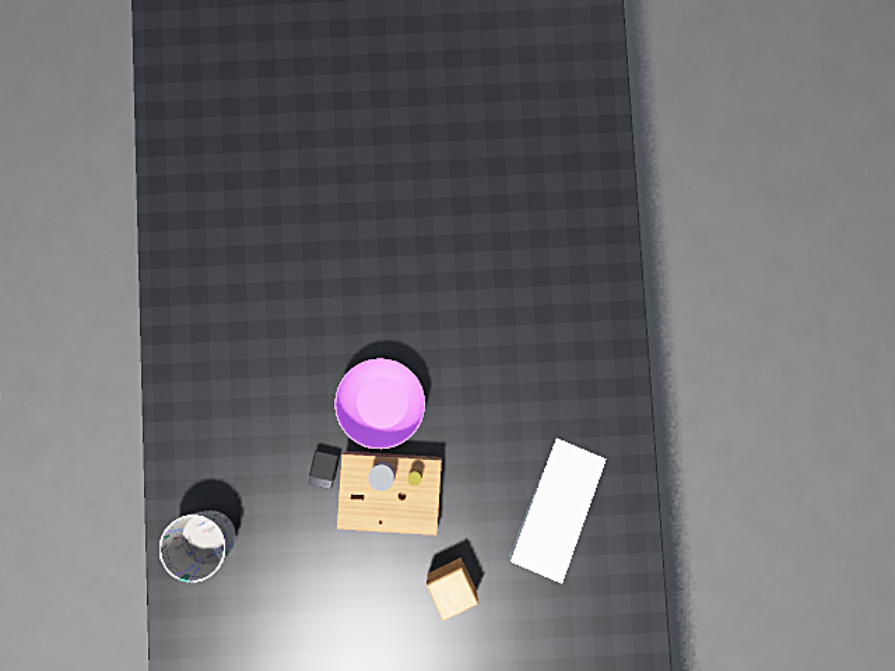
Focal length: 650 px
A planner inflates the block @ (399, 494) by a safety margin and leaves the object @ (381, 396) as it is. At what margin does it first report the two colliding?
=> 8 millimeters
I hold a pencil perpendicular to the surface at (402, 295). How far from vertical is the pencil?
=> 0°
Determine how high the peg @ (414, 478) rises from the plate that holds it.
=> 17 millimeters
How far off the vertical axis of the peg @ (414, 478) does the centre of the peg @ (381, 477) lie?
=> 33 millimeters
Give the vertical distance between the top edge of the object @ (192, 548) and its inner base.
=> 41 millimeters
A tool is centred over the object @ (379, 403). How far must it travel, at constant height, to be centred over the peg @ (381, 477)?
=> 73 millimeters
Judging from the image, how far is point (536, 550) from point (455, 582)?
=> 91 millimeters
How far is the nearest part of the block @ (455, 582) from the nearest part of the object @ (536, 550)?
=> 47 millimeters
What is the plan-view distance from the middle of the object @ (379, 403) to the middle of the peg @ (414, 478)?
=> 84 millimeters
